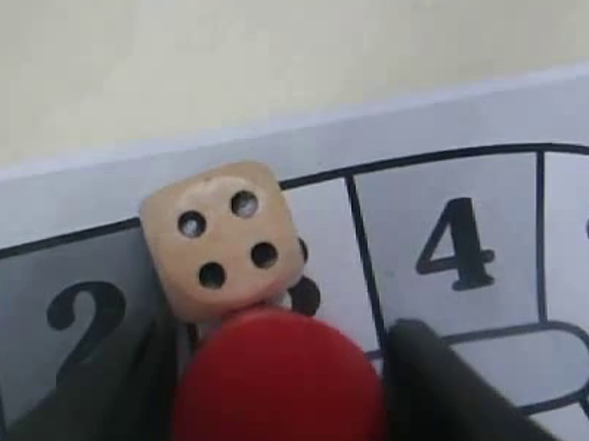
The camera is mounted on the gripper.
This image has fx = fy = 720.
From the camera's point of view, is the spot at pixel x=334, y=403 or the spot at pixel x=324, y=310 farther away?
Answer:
The spot at pixel x=324, y=310.
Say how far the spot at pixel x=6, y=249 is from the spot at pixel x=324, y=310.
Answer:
7.6 cm.
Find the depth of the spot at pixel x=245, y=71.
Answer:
17.9 cm.
